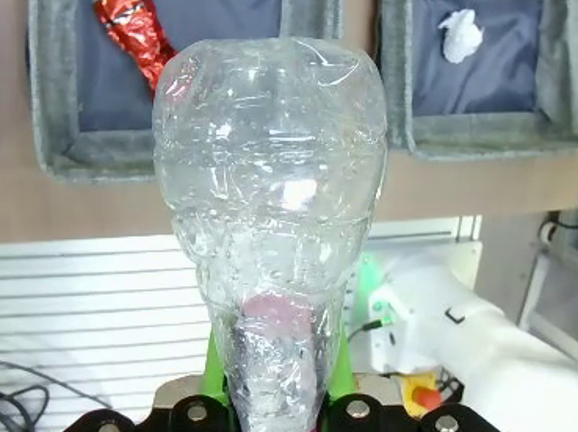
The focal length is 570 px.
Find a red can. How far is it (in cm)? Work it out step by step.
Location: (126, 10)
Edge pixels: (119, 46), (159, 21)
Size in pixels = sqrt((159 - 119)^2 + (46 - 21)^2) = 47 px
Real size: about 4.4 cm
Distance = focal length * real size / size in pixels = 570 * 4.4 / 47 = 53.4 cm
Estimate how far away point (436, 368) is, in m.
0.896
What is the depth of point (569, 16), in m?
0.601
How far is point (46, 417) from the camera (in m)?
0.808
